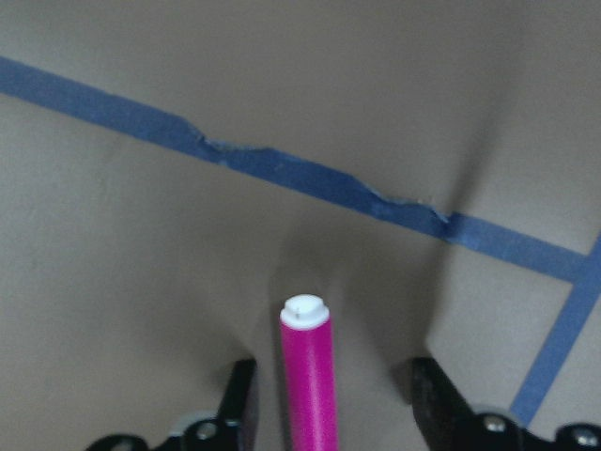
[INFO] sensor-to-pen at 310,384 distance: 0.136m
[INFO] distance from camera to the point at 471,412: 0.116m
[INFO] the point at 421,211 z-depth: 0.135m
